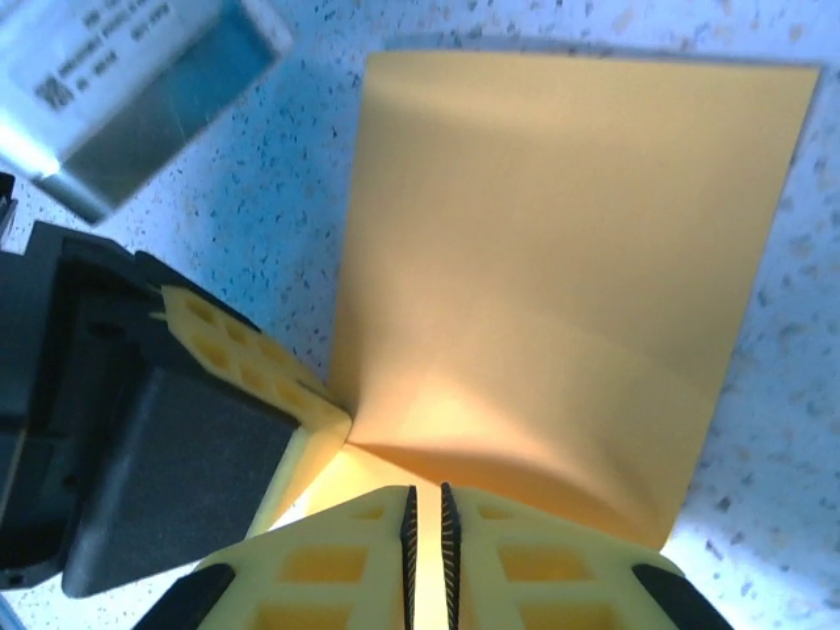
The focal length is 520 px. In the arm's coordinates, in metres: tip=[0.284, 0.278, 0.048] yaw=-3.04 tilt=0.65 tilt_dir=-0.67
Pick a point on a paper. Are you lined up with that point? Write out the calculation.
Paper: pixel (561, 215)
Going straight down, the gripper lands at: (506, 454)
Error right in the image ≈ 0.014 m
Error up in the image ≈ 0.058 m
Image right, in the arm's axes = (cos(yaw), sin(yaw)) = (cos(-3.04), sin(-3.04)) = (-0.995, -0.101)
Image up, in the arm's axes = (-sin(yaw), cos(yaw)) = (0.101, -0.995)
Move = error right · image right + error up · image up = 0.014 · (-0.995, -0.101) + 0.058 · (0.101, -0.995) = (-0.008, -0.059) m
Goal = tip + move = (0.284, 0.278) + (-0.008, -0.059) = (0.276, 0.219) m
Length of the move = √((-0.008)² + (-0.059)²) = 0.060 m
Lined up (within 0.02 m)? 0.060 ≥ 0.02, so no
